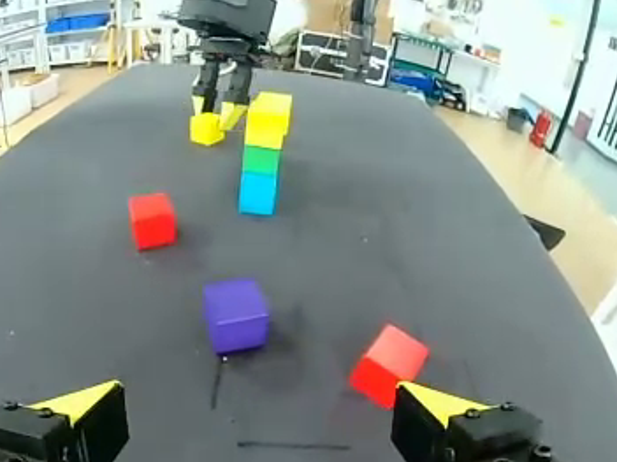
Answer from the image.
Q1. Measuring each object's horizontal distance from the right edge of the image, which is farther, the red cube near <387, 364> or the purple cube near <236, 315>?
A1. the purple cube

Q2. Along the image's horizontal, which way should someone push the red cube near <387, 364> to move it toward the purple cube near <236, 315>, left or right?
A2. left

